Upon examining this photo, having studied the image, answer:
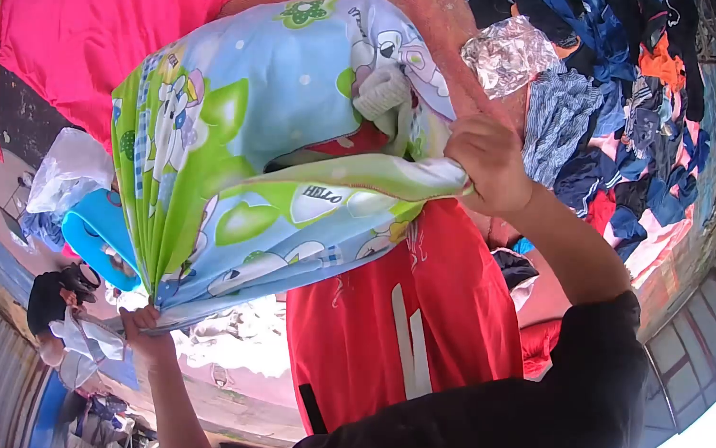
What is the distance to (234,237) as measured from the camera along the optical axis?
1.458ft

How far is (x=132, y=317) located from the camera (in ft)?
1.216

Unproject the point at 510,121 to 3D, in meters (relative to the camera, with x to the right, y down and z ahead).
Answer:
(0.517, -0.342, 0.847)

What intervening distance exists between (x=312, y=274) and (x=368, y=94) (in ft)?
1.197

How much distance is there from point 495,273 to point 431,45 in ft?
2.072

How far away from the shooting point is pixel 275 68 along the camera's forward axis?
406mm

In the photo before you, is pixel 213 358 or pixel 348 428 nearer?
pixel 348 428

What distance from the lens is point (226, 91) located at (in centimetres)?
39.7

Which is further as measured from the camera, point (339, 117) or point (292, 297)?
point (292, 297)

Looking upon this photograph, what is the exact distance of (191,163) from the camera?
406mm

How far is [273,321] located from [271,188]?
1126mm

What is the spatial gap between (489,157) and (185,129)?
462mm

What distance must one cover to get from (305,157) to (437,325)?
0.420 meters

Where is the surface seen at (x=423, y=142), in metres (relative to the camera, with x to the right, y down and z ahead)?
(0.101, -0.124, 0.429)

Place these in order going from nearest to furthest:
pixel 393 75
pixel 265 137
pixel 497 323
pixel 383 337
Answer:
pixel 393 75, pixel 265 137, pixel 497 323, pixel 383 337

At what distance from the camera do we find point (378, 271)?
2.624 ft

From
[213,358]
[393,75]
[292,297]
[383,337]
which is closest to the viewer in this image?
[393,75]

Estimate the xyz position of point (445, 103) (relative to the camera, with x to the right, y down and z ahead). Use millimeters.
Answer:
(114, -154, 342)

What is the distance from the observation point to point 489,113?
0.828 m

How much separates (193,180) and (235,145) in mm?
91

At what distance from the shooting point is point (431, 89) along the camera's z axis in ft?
1.164

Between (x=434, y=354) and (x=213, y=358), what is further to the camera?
(x=213, y=358)

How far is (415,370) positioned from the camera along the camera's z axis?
21.04 inches
